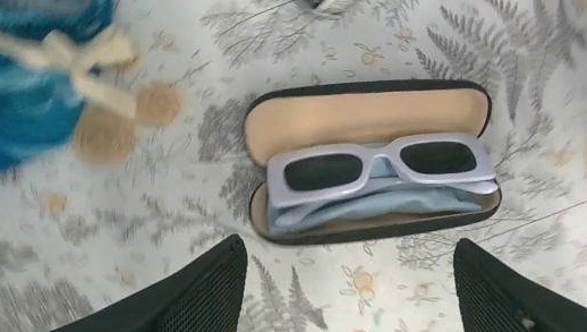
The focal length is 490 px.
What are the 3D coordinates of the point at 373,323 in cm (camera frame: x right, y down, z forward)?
(5.6, 11.0, 33.2)

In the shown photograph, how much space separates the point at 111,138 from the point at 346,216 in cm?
16.3

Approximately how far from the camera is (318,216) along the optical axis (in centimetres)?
29.5

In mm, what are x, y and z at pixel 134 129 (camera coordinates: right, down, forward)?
(-103, -23, 338)

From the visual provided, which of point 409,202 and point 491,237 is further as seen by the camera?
point 491,237

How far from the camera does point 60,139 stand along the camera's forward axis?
0.324 meters

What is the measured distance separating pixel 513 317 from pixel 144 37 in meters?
0.311

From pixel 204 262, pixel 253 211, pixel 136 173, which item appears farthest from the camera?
pixel 136 173

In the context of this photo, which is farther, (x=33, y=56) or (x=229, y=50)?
(x=229, y=50)

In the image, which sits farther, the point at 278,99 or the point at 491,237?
the point at 491,237

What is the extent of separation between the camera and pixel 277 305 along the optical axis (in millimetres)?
332

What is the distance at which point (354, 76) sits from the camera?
13.51 inches

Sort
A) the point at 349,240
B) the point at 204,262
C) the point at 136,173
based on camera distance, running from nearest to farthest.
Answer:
1. the point at 204,262
2. the point at 349,240
3. the point at 136,173

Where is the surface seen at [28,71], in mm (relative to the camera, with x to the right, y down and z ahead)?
(-153, -54, 308)

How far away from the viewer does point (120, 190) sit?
13.20 inches

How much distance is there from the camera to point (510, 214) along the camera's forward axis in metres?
0.339

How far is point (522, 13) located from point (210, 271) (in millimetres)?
332

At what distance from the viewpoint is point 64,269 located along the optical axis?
33.1 centimetres

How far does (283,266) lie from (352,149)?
9.3cm

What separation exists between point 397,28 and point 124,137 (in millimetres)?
201

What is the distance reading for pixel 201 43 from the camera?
343mm

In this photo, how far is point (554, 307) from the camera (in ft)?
0.281

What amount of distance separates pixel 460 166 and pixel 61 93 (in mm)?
249
